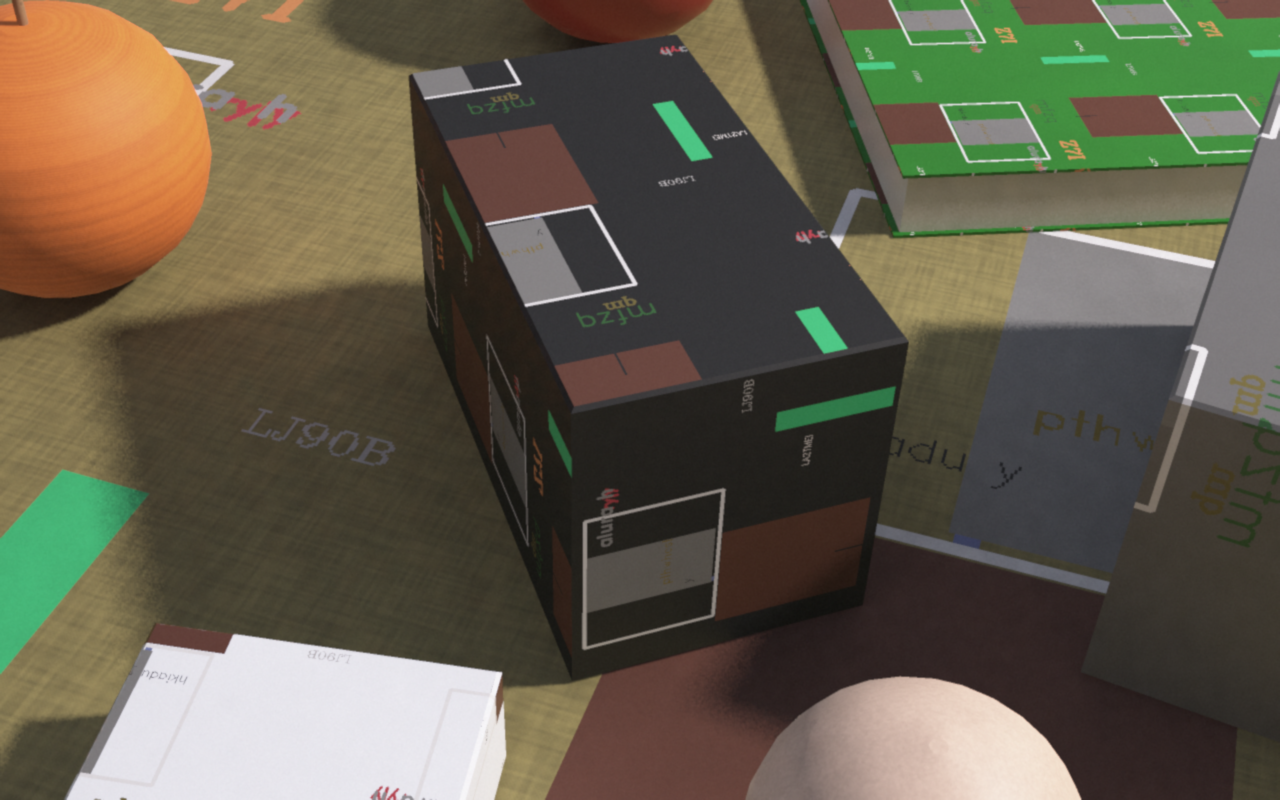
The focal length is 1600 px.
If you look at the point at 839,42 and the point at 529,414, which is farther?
the point at 839,42

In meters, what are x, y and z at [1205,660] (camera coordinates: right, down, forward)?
(0.109, 0.050, 0.308)

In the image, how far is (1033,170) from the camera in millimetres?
429

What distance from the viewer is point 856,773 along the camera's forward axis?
0.787 feet

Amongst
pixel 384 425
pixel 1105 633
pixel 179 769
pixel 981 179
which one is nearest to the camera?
pixel 179 769

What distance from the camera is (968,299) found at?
16.50 inches

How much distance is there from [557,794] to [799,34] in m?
0.306

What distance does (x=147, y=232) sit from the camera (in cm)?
38.6

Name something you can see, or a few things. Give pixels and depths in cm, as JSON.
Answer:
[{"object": "box", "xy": [650, 350], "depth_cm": 28.4}]

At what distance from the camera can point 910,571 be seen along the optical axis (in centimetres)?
34.5

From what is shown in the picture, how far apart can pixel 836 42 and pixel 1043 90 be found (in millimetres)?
72

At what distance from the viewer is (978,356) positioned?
0.401 metres

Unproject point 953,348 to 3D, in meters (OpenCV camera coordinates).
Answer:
(0.079, -0.013, 0.403)

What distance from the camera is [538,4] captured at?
494mm

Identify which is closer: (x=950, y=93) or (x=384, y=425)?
(x=384, y=425)

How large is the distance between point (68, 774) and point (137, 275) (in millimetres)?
146

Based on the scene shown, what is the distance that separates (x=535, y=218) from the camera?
0.314 m

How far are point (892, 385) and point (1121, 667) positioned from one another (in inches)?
3.08
